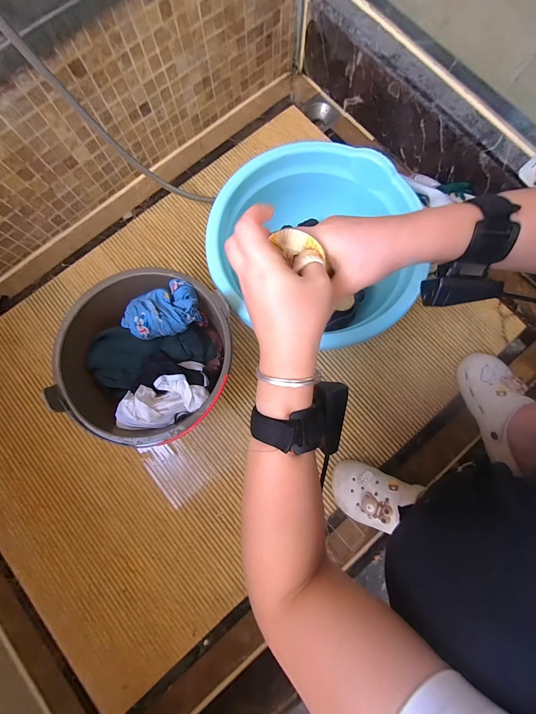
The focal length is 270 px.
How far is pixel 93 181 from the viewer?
61.4cm

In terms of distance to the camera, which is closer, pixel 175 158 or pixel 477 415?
pixel 477 415

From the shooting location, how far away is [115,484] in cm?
55.1

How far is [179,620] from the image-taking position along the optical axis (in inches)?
19.62

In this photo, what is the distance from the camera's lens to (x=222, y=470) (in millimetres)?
561

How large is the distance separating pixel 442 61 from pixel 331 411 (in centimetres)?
76.0

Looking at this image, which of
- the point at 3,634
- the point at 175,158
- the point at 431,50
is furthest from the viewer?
the point at 175,158

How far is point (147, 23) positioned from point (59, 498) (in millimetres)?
887

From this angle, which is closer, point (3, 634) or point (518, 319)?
point (3, 634)

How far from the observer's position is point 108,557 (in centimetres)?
51.8

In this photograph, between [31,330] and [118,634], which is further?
[31,330]

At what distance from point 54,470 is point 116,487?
0.134 m

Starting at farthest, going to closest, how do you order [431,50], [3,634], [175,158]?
[175,158] → [431,50] → [3,634]

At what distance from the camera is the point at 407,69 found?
561 mm

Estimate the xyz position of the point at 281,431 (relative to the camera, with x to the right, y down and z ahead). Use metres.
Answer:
(0.011, 0.059, 0.216)

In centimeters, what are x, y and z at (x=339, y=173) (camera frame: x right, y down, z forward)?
(14.1, -36.3, 54.3)

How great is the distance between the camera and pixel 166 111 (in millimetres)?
603

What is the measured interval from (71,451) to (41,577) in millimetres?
226

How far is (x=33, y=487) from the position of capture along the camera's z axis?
0.553 m

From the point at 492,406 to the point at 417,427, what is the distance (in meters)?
0.135

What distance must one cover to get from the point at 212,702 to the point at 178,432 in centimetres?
49.4

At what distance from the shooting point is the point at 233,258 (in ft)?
0.796

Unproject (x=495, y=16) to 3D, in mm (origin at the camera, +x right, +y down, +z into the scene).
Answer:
(677, -1011, 813)
